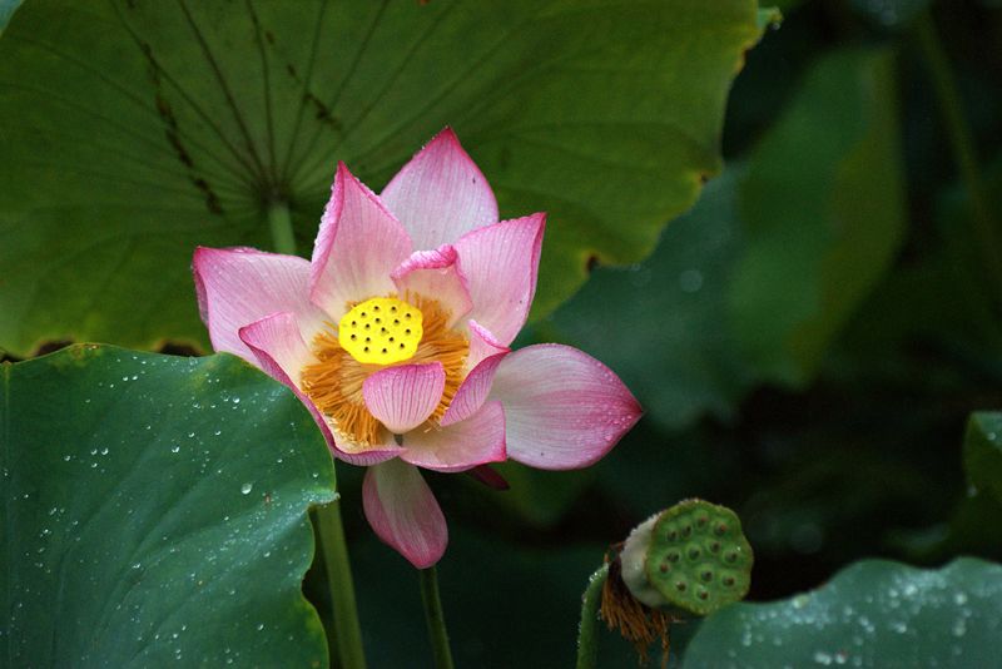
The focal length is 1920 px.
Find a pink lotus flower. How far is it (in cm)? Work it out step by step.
Position in the image: (415, 340)
Endpoints: (197, 249), (588, 464)
Size in pixels = sqrt((588 - 197)^2 + (464 - 249)^2) = 446 px
Physical size: about 18.6 cm
Distance from the camera = focal length * physical size / size in pixels = 1920 * 18.6 / 446 = 80.1 cm
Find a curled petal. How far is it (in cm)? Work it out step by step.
Position in the image: (287, 370)
Endpoints: (256, 321), (367, 464)
Size in pixels = sqrt((367 - 256)^2 + (464 - 321)^2) = 181 px
Physical size: about 7.5 cm
Distance from the camera = focal length * physical size / size in pixels = 1920 * 7.5 / 181 = 79.6 cm
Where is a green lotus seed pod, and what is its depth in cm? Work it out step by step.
Position in the image: (692, 558)
Endpoints: (623, 566), (750, 551)
Size in pixels = sqrt((750 - 623)^2 + (566 - 551)^2) = 128 px
Physical size: about 4.9 cm
Distance from the camera = focal length * physical size / size in pixels = 1920 * 4.9 / 128 = 73.5 cm
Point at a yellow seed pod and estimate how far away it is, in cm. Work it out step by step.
Position in the image: (381, 331)
Endpoints: (337, 336), (421, 326)
Size in pixels = sqrt((421 - 337)^2 + (336 - 326)^2) = 85 px
Physical size: about 3.6 cm
Distance from the camera = focal length * physical size / size in pixels = 1920 * 3.6 / 85 = 81.3 cm
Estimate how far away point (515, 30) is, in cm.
88.0
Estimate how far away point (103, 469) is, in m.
0.750
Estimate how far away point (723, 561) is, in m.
0.724
